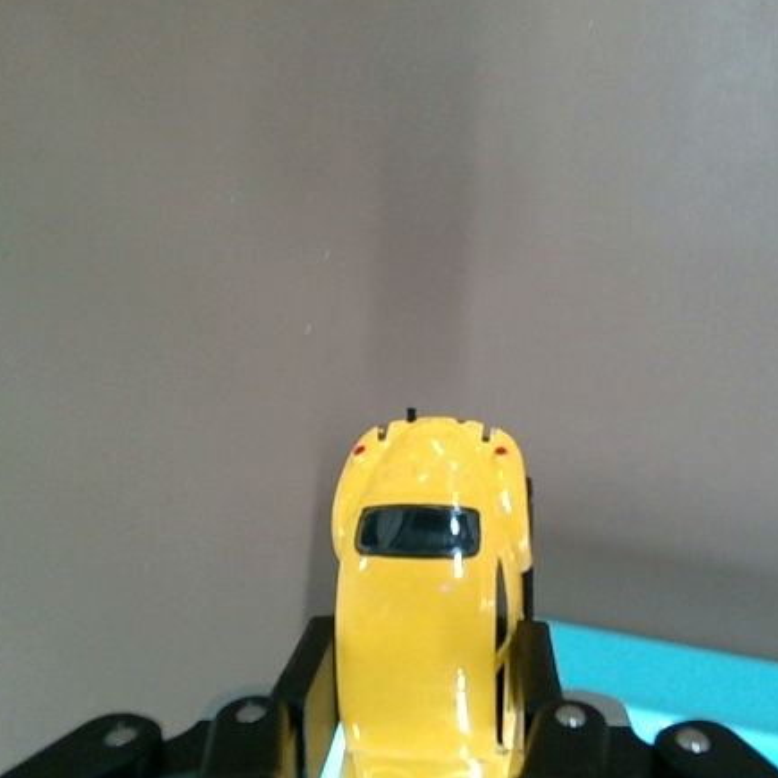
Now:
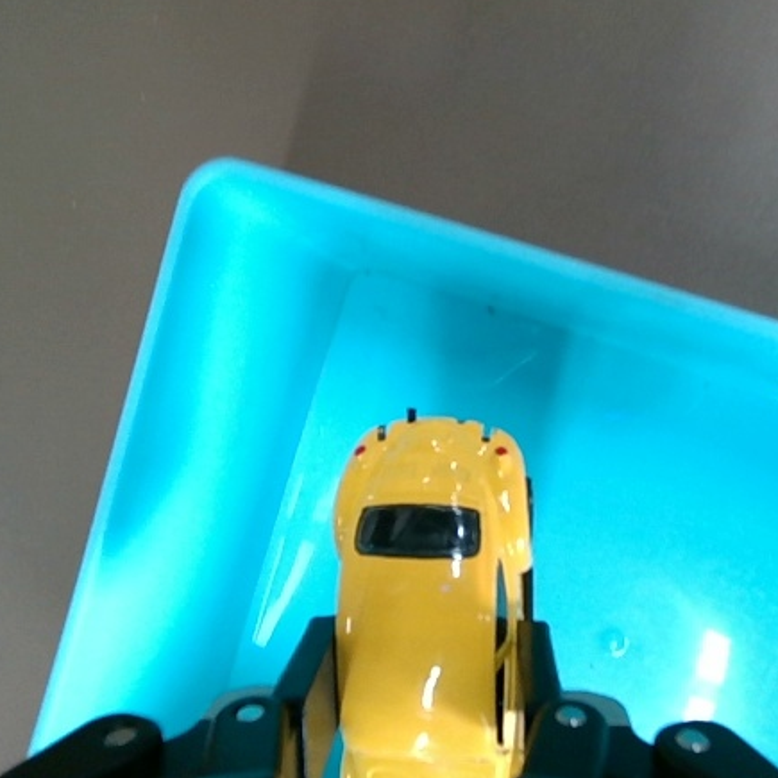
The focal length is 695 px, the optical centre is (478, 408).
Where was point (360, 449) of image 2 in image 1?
moved
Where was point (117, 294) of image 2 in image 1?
[199, 635]
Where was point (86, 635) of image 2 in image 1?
out of view
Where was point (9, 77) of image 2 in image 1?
[76, 479]
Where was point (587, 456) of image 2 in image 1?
hidden
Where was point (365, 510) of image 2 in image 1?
moved
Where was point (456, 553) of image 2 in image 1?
moved
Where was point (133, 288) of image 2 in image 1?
[212, 630]
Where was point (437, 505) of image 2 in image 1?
moved
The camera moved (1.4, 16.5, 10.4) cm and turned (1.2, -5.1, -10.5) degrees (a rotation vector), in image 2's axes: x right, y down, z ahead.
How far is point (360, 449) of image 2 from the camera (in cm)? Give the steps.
In image 1: it moved, so can't triangulate
Estimated depth ≈ 15.9 cm
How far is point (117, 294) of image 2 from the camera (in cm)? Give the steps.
In image 1: (199, 635)
Lens distortion: small
Corrected for the turn = (199, 635) rotated by (-1.2, 5.1, 10.5) degrees = (230, 596)
Disparity in y = 596 − 294 = 302 px
Pixels from centre = 596 − 408 = 188 px
Depth = (focal length × move down − pixels from centre × move ahead) ÷ disparity = (695 × 16.5 − 188 × 10.4) ÷ 302 = (11467.5 − 1955.2) ÷ 302 = 9512.3 ÷ 302 = 31.5 cm
